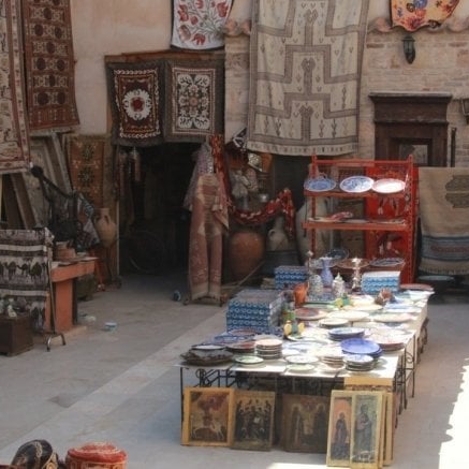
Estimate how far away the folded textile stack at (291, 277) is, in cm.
1060.2
